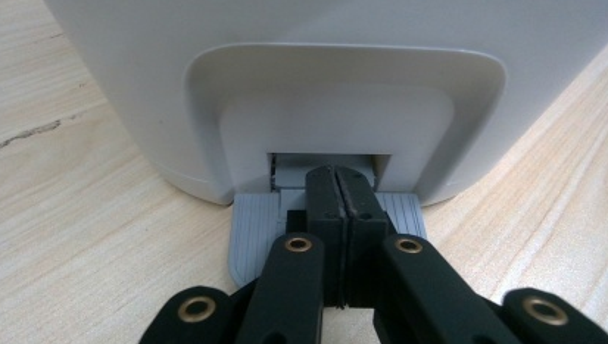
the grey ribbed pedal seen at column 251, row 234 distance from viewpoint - 9 cm
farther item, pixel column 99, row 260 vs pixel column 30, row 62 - pixel column 30, row 62
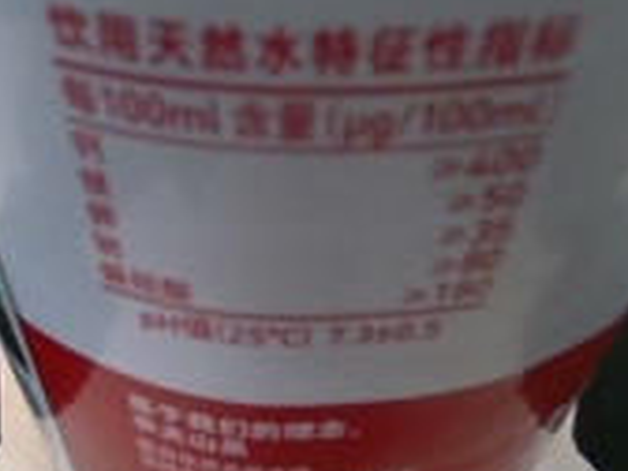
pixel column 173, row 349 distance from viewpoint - 5 cm
